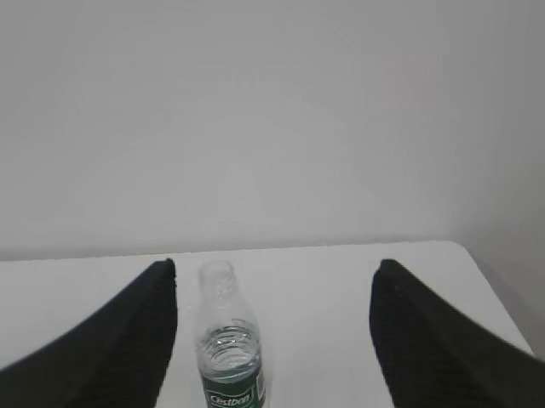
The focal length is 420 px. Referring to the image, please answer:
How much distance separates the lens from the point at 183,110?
0.568 m

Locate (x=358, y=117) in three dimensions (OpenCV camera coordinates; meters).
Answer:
(0.115, -0.097, 0.569)

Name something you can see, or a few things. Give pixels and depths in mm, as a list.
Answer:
- bottle (228,348): 348 mm

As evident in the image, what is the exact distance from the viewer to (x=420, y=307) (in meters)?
0.090

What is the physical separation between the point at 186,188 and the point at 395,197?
31.6cm

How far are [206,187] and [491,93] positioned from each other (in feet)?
1.353

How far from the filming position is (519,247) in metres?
0.668

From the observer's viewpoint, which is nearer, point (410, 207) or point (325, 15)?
point (325, 15)

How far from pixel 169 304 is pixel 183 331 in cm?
42.8

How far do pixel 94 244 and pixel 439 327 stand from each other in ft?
2.279

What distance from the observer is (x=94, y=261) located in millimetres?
651

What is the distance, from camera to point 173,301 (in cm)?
11.6

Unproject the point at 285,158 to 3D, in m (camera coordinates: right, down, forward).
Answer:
(0.016, -0.044, 0.604)

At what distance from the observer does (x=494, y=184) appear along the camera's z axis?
61.4 centimetres

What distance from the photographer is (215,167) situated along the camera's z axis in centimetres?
61.4

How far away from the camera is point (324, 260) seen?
24.13 inches

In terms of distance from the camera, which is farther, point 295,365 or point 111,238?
point 111,238

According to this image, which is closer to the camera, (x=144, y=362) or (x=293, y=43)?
(x=144, y=362)
